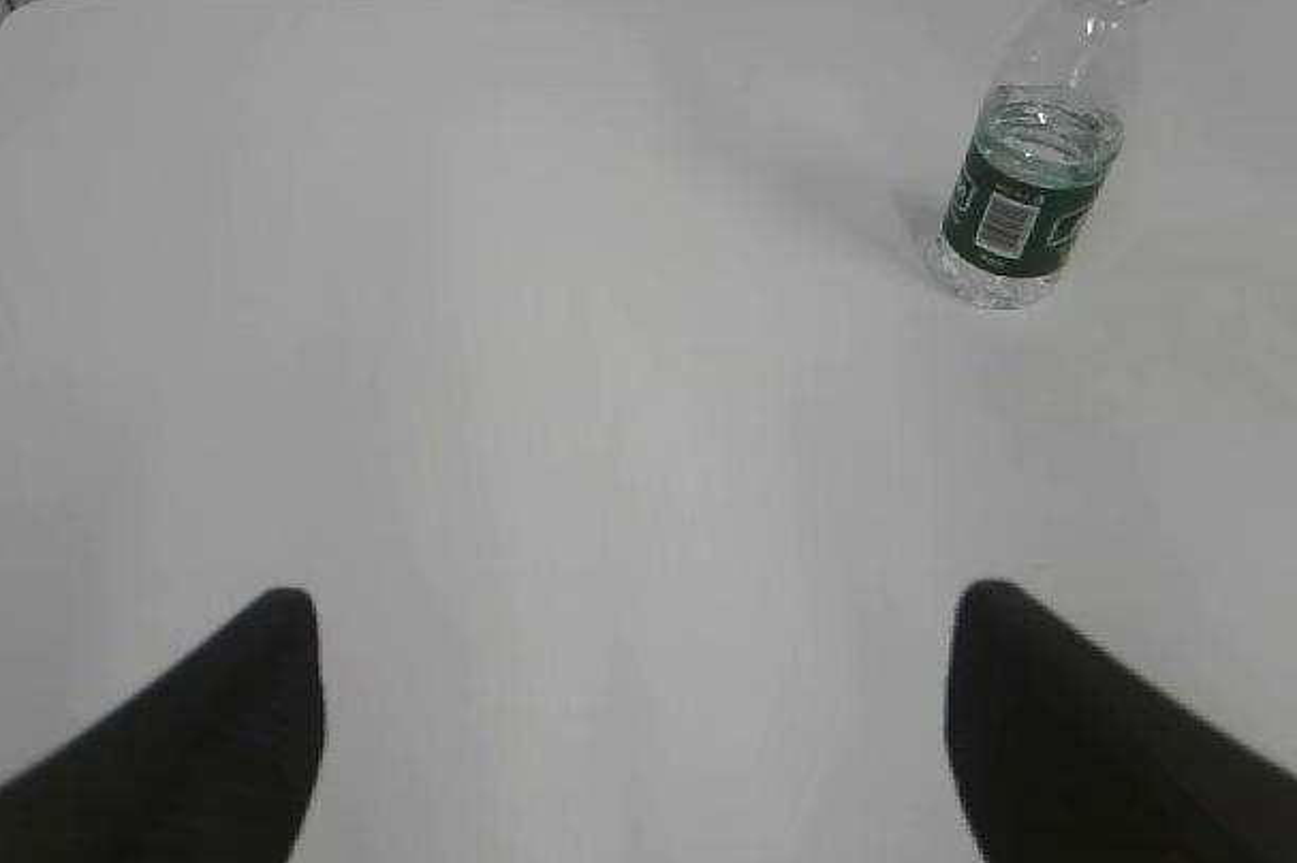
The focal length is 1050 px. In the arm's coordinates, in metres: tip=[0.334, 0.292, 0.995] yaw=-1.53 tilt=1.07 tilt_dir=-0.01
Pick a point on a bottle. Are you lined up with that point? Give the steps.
Bottle: pixel (1030, 178)
Going straight down, the gripper lands: below the picture
Gap right in the picture ≈ 0.186 m
Gap up in the picture ≈ 0.300 m
Picture right, in the arm's axes = (cos(yaw), sin(yaw)) = (cos(-1.53), sin(-1.53)) = (0.041, -0.999)
Picture up, in the arm's axes = (-sin(yaw), cos(yaw)) = (0.999, 0.041)
Move = gap right × picture right + gap up × picture up = 0.186 × (0.041, -0.999) + 0.300 × (0.999, 0.041) = (0.307, -0.174) m
Target = tip + move = (0.334, 0.292) + (0.307, -0.174) = (0.641, 0.118) m
Distance to move = √(0.307² + (-0.174)²) = 0.353 m
Lined up (within 0.02 m)? 0.353 ≥ 0.02, so no
